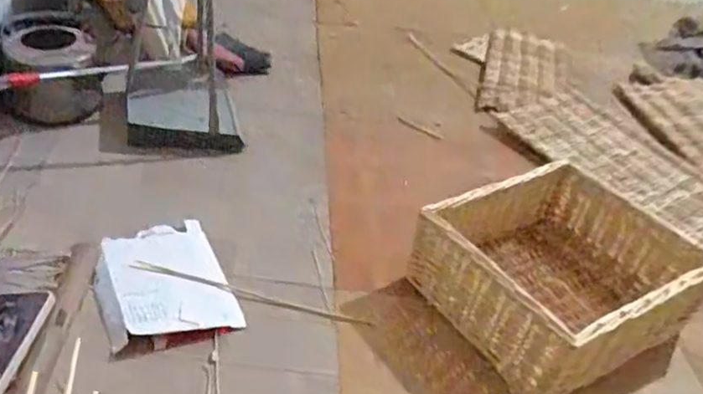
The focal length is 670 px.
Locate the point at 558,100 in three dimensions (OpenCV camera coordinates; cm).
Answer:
(58.2, -27.7, 202.3)

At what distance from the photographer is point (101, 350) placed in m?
0.984

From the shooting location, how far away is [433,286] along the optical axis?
1.232 m

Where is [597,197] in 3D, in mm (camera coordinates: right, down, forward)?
(498, 0, 1463)

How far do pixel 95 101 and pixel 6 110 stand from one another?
204mm

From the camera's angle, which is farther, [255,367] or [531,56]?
[531,56]

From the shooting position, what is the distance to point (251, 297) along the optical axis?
1172 millimetres

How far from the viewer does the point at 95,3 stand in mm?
1807

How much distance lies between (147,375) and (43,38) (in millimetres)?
905

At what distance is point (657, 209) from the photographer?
1.715 m

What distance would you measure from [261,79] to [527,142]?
753mm

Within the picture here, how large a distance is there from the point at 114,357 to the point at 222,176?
588mm

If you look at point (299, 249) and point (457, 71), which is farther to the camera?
point (457, 71)

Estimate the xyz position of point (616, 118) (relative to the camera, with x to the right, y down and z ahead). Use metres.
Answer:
(0.766, -0.232, 2.102)

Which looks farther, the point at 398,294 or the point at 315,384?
the point at 398,294

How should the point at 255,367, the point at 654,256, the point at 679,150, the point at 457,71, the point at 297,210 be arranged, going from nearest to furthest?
the point at 255,367 → the point at 654,256 → the point at 297,210 → the point at 679,150 → the point at 457,71

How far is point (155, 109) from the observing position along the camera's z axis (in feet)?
5.325

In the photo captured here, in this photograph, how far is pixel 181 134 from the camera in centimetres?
152.3

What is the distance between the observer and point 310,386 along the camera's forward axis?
3.463 ft

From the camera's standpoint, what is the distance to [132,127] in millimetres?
1523

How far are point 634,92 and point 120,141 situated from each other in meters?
1.744

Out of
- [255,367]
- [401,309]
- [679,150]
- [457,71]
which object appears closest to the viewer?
[255,367]

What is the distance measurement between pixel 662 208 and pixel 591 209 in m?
0.345
